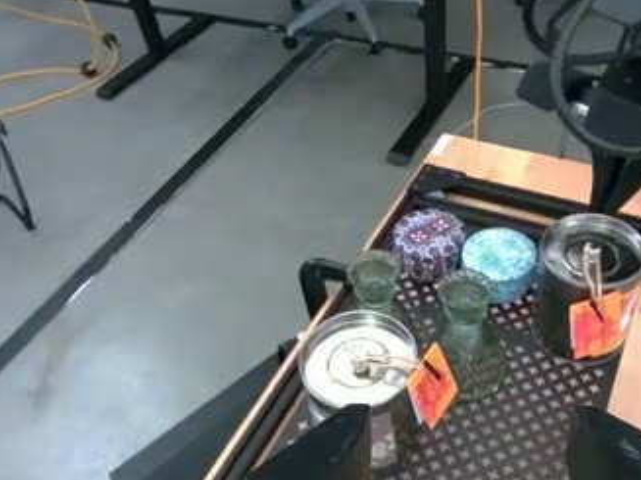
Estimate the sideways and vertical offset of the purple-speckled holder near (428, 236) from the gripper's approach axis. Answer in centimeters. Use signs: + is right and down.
(0.4, 6.1)

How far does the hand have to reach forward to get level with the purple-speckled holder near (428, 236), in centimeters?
44.0

